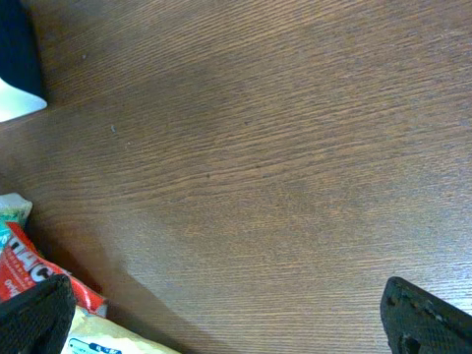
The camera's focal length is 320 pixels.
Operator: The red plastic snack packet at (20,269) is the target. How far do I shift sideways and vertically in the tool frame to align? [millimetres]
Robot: 192 mm left and 130 mm down.
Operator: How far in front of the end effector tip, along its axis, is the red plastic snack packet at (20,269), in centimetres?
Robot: 15.8 cm.
